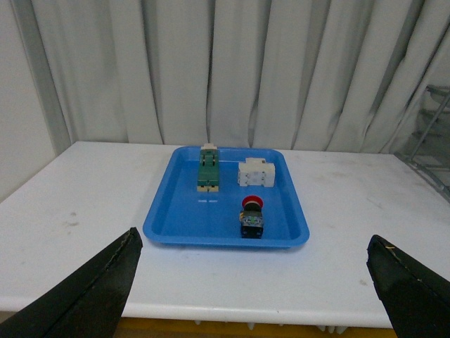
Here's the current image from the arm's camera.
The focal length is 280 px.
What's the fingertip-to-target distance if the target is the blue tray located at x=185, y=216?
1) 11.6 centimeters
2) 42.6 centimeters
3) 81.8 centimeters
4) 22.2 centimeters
2
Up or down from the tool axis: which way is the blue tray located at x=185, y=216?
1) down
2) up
1
